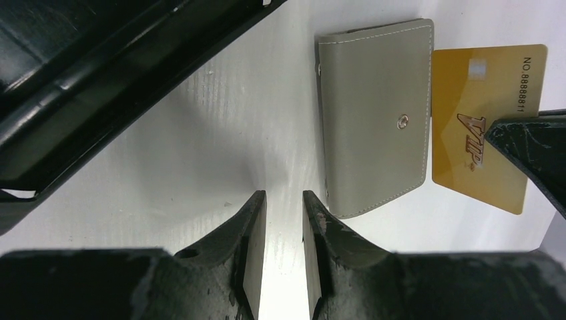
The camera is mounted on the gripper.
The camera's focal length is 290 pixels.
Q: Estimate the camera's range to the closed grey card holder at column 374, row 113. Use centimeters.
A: 15.2 cm
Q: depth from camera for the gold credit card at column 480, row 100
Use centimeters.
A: 14.5 cm
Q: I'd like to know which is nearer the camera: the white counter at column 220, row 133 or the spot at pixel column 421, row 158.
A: the white counter at column 220, row 133
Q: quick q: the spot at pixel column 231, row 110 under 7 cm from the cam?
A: no
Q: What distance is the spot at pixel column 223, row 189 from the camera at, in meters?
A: 0.143 m
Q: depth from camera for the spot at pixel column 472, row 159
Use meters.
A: 0.159 m
